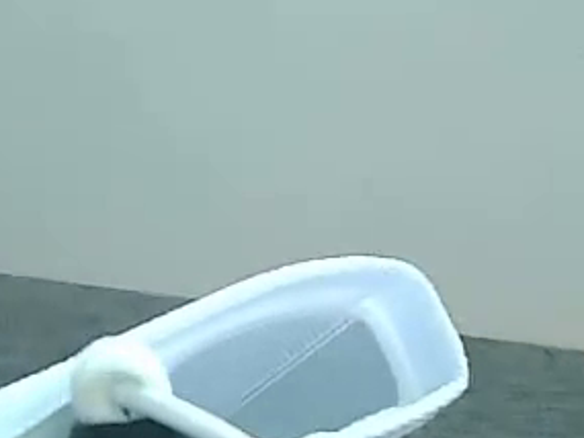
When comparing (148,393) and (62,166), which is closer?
(148,393)

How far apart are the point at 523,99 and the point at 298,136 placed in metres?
0.120

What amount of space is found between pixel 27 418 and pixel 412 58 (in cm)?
39.5

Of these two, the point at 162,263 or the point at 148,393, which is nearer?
the point at 148,393

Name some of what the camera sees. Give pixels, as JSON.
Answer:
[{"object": "pouch", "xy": [310, 361]}]

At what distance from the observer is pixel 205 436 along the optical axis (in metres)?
0.124

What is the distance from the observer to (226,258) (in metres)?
0.560

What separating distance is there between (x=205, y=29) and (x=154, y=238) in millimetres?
129

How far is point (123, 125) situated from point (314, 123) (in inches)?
4.24

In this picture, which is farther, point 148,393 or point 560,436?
point 560,436

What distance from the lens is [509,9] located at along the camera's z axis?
49.0cm

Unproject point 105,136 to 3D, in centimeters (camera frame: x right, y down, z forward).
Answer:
(-10.7, -4.8, 53.0)

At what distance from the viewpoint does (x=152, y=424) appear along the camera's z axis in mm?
123

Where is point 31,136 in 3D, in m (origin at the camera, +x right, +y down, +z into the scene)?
(-0.151, -0.049, 0.532)

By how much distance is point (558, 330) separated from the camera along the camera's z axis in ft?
1.862

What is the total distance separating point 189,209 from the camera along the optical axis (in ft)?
1.795

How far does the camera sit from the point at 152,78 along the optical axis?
51.5 centimetres

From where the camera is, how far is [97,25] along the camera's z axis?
50.5cm
